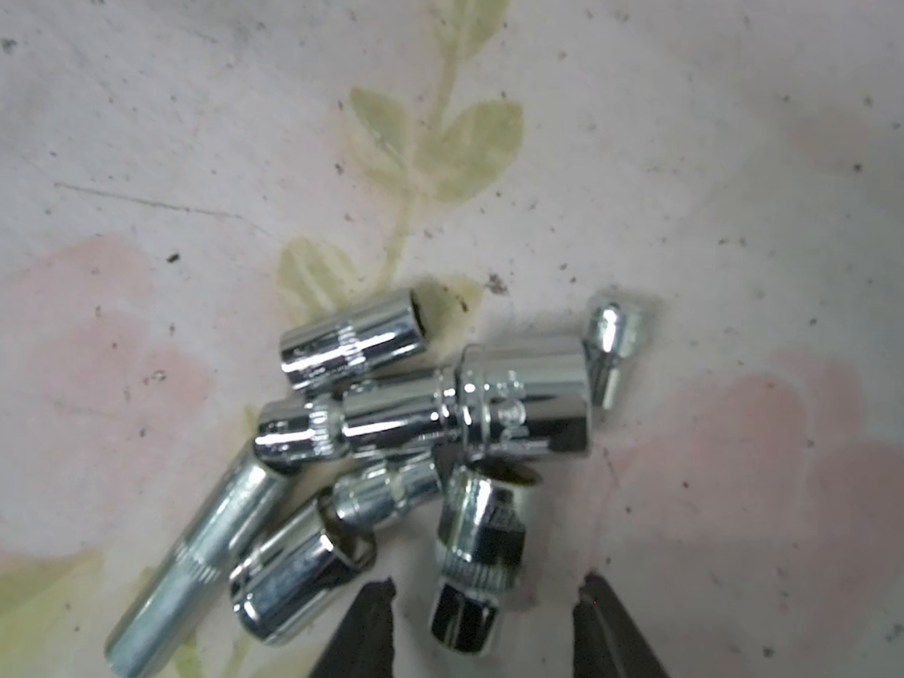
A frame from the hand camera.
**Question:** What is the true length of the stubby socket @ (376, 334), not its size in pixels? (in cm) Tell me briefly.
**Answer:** Maybe 2.7 cm.

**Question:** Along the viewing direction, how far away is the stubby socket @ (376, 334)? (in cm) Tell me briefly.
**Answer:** 9.7 cm from the camera.

